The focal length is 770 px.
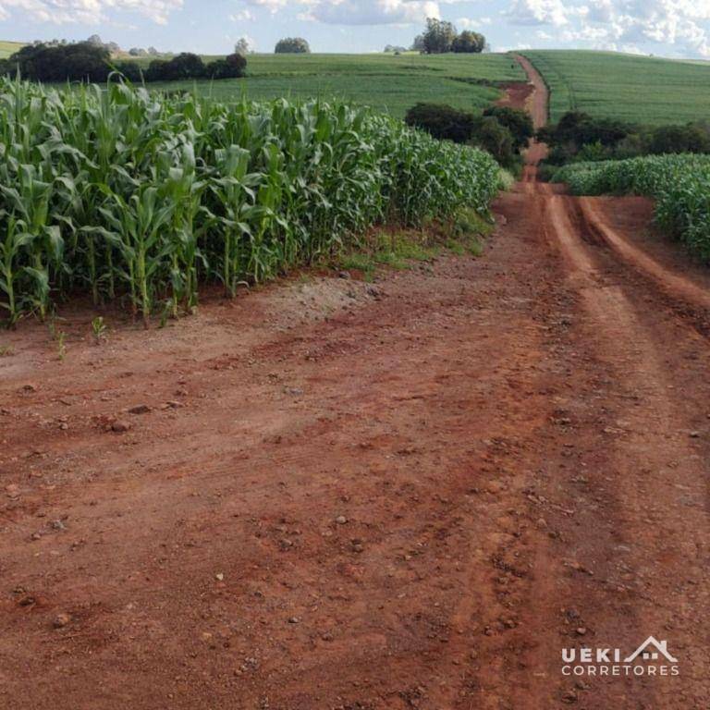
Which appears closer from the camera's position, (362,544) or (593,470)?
(362,544)

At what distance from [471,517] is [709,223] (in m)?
11.8

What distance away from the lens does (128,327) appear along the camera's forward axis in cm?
694

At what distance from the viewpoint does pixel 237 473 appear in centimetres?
444

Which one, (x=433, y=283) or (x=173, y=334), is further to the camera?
(x=433, y=283)

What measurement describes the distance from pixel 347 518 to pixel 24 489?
1764mm

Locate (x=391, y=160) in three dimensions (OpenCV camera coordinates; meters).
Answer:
(0.64, -3.41, 13.42)

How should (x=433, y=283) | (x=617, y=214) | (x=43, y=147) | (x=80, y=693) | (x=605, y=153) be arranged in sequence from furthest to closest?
(x=605, y=153) → (x=617, y=214) → (x=433, y=283) → (x=43, y=147) → (x=80, y=693)

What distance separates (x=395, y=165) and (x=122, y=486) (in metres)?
10.2

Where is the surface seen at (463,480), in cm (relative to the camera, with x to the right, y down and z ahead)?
(64, 74, 450)

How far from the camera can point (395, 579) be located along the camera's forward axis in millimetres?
3518

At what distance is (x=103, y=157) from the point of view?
717 centimetres

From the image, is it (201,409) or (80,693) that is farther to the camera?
(201,409)

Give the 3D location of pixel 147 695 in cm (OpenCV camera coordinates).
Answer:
(-75, 123, 276)

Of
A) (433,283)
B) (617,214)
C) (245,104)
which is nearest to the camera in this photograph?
(245,104)

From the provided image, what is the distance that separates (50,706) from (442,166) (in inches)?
529

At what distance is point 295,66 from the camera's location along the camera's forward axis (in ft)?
249

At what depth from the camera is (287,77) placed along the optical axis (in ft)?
209

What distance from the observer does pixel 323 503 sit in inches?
163

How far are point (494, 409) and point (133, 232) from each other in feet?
11.5

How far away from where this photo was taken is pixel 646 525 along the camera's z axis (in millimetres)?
4074

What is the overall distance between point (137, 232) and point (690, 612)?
5.47 meters

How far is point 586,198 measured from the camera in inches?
1090
